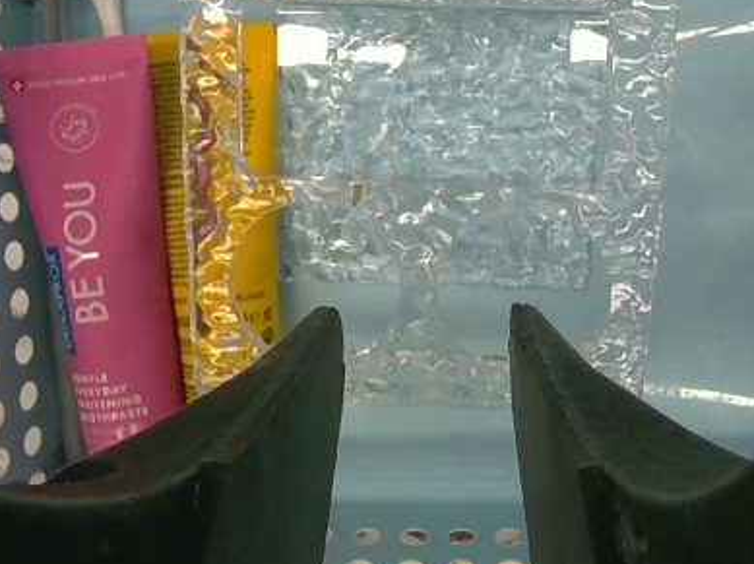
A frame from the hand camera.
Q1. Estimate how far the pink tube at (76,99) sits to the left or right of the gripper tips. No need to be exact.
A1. That's 4 inches left.

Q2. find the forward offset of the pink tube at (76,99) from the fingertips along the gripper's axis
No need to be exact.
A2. It's 3 inches.

